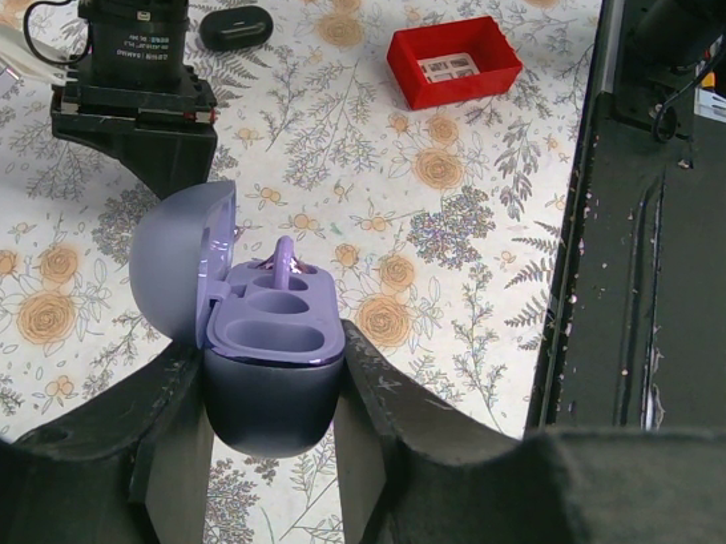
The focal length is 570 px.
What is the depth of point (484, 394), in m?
0.40
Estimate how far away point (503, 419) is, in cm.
38.8
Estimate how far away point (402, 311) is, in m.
0.42
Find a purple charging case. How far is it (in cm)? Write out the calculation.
Position in the image: (249, 313)
Edge pixels: (175, 195), (322, 434)
Size in the image = sqrt((322 - 175)**2 + (434 - 195)**2) = 281 px
Physical size ~ 5.8 cm
Depth = focal length * physical size / size in the image = 570 * 5.8 / 281 = 11.8 cm
